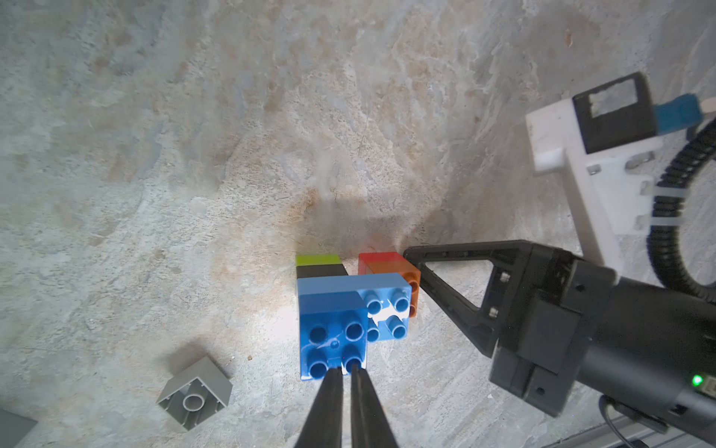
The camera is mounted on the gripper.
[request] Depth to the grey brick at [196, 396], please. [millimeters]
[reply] 165 mm
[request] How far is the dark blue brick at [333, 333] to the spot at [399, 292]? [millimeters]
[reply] 41 mm
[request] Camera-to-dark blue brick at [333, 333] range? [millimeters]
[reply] 115 mm
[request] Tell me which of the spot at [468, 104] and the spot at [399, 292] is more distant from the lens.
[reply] the spot at [468, 104]
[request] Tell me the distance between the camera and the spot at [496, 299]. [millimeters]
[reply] 146 mm
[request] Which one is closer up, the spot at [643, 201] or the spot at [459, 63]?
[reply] the spot at [643, 201]
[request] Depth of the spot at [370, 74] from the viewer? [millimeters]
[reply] 159 mm
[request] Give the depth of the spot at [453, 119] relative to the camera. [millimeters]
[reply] 178 mm
